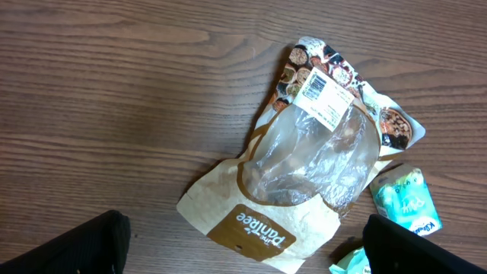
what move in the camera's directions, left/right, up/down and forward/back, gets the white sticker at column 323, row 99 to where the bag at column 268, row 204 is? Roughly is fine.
0.05 m to the left; 0.09 m down; 0.01 m forward
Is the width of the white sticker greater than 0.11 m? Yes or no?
no
